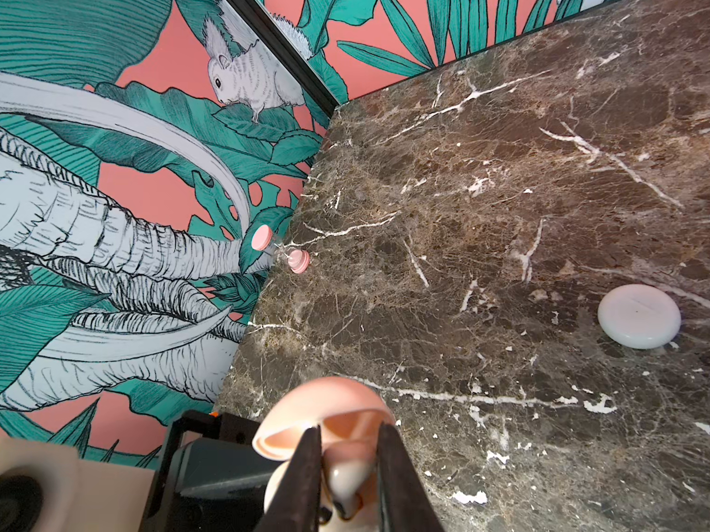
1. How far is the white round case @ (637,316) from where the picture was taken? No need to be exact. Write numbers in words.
ten inches
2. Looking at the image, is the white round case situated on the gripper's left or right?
right
